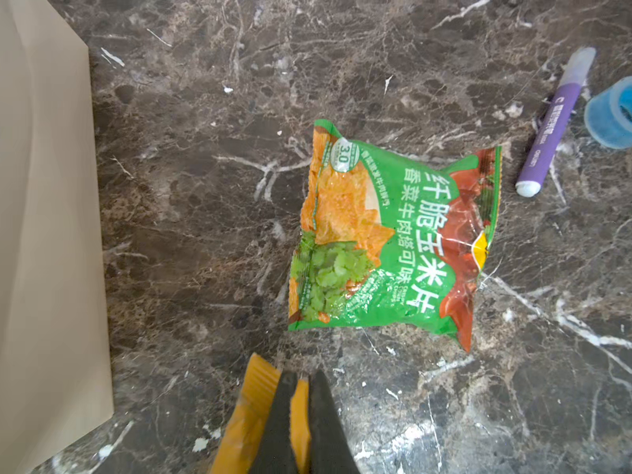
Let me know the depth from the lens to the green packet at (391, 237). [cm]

around 16.4 centimeters

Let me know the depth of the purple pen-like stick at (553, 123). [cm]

around 22.3 centimeters

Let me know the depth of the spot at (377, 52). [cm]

around 23.5 centimeters

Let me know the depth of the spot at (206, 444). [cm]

around 17.7 centimeters

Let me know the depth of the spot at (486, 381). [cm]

around 19.9 centimeters

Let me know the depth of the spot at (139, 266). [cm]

around 19.2 centimeters

